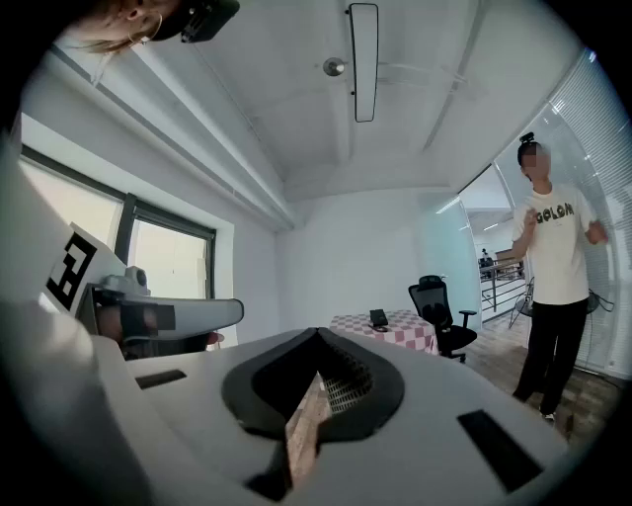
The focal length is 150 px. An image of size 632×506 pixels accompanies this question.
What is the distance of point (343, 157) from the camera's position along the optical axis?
2467mm

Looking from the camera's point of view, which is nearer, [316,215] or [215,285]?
[215,285]

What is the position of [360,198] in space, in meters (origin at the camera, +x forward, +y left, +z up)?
(2.321, -0.702, 0.905)

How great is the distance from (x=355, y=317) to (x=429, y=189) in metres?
2.407

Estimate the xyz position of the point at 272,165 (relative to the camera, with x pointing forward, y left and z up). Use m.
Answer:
(2.382, 0.817, 1.563)

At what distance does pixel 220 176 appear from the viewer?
1.004 metres

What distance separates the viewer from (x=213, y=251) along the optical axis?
4.732ft

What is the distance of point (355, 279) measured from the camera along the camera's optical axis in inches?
83.81

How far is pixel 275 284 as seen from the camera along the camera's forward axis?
230.1cm

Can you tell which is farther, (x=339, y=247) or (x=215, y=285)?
(x=339, y=247)

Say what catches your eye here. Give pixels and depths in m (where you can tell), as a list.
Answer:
- white T-shirt (553, 258)
- black office chair (439, 301): 1.506 m
- telephone (377, 319): 1.116 m
- table (400, 331): 0.902 m

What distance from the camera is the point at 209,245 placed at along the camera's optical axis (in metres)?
1.423

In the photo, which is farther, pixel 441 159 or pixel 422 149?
pixel 422 149

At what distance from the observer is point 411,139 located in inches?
84.45

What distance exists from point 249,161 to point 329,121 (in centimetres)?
171.9

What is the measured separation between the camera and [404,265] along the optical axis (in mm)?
2030

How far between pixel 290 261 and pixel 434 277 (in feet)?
6.727

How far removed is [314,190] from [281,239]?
3.518 ft
